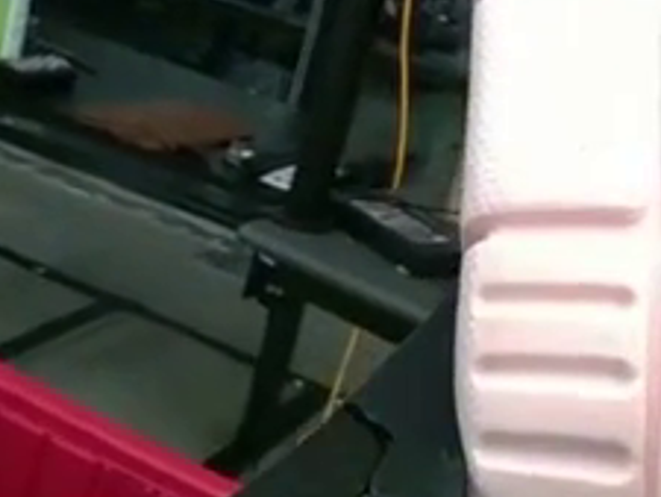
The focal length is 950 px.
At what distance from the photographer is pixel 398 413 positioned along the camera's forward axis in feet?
0.24

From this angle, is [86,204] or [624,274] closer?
[624,274]

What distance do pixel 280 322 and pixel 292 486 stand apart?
2.42 m

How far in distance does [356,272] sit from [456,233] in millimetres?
170

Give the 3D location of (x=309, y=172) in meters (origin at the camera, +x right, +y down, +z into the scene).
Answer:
(-0.022, -0.091, 1.135)

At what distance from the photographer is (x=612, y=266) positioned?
0.07m

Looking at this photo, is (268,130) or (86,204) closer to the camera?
(268,130)

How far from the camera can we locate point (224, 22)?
4.31 meters

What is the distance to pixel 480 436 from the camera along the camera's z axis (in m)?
0.07

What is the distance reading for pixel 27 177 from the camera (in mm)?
4129

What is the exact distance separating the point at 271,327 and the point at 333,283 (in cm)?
145.0

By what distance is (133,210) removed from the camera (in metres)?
4.11

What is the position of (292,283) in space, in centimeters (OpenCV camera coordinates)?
(-4.0, 3.8, 110.1)

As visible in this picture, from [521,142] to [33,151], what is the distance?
4.42 metres

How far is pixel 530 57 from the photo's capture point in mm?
75

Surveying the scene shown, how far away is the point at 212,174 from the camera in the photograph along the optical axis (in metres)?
1.98

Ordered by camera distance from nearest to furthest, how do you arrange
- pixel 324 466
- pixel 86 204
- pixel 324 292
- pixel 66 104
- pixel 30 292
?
pixel 324 466
pixel 324 292
pixel 66 104
pixel 30 292
pixel 86 204

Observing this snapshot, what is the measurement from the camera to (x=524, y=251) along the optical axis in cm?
7.2

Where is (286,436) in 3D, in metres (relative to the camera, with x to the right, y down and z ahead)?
(-0.111, 0.509, 2.689)

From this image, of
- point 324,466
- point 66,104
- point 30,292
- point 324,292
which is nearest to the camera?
point 324,466

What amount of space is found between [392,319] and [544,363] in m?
0.95
